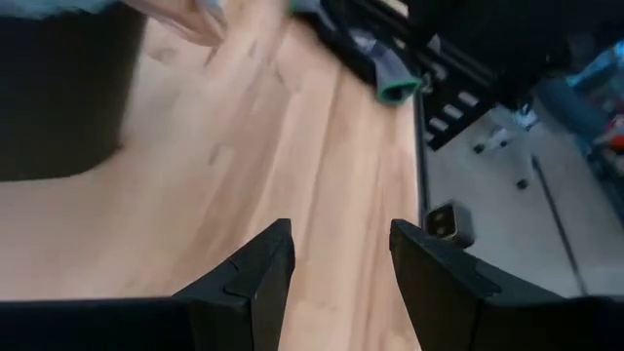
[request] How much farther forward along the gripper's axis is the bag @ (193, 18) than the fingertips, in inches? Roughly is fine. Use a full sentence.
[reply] Moving straight along its axis, the tool tip reaches the level of the bag @ (193, 18) after 2 inches.
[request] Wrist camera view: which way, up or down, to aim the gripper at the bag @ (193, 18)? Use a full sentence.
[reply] To line up on the bag @ (193, 18), the camera view shows the gripper should go up.
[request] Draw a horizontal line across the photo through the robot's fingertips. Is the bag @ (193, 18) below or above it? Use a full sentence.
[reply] The bag @ (193, 18) appears above the robot's fingertips in the photo.
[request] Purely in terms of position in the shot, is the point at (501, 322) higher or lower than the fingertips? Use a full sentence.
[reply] The point at (501, 322) is lower in the shot.
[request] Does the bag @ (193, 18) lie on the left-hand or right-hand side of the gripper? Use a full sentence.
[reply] To bring the tool in line with the bag @ (193, 18), nudge it left.
